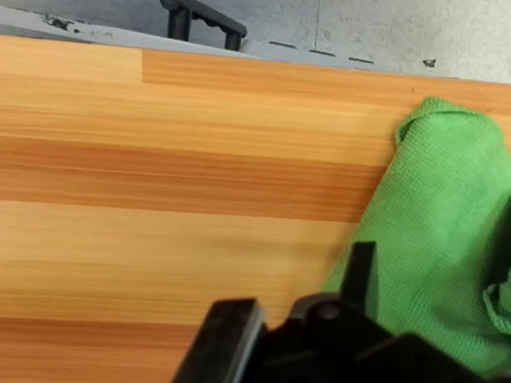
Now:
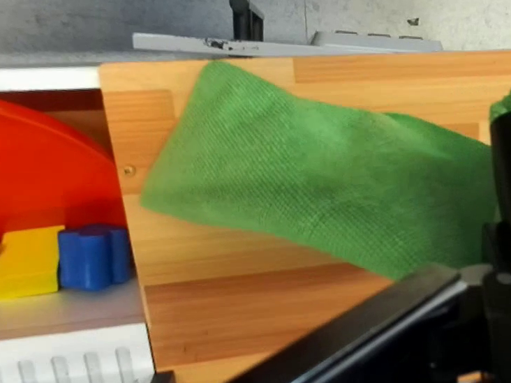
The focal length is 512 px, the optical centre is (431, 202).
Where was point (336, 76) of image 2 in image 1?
[200, 81]
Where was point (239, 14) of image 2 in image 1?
[175, 13]
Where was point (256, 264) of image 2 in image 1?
[69, 308]
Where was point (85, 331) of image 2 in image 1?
out of view
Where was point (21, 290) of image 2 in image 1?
out of view
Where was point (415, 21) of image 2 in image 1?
[431, 62]
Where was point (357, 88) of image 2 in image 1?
[227, 100]
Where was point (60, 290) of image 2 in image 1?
out of view
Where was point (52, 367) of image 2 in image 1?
out of view
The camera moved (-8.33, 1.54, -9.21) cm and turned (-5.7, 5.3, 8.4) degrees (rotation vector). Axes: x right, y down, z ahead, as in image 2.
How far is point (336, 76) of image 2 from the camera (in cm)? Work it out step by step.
Match in image 1: (200, 81)
Lens distortion: small
With the camera's turn undone = (200, 81) rotated by (5.7, -5.3, -8.4) degrees = (113, 60)
Parallax in x = 113 - 336 = -223 px
Pixels from centre = 113 - 431 = -318 px
Depth = (focal length * move right - pixels from centre * move ahead) / parallax = (512 * (-8.33) - (-318) * (-9.21)) / (-223) = (-4264.96 - 2928.78) / (-223) = -7193.74 / (-223) = 32.3 cm
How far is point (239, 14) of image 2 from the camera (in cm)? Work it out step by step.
Match in image 1: (175, 13)
Lens distortion: small
With the camera's turn undone = (175, 13) rotated by (5.7, -5.3, -8.4) degrees = (69, -12)
Parallax in x = 69 - 239 = -170 px
Pixels from centre = 69 - 431 = -362 px
Depth = (focal length * move right - pixels from centre * move ahead) / parallax = (512 * (-8.33) - (-362) * (-9.21)) / (-170) = (-4264.96 - 3334.02) / (-170) = -7598.98 / (-170) = 44.7 cm
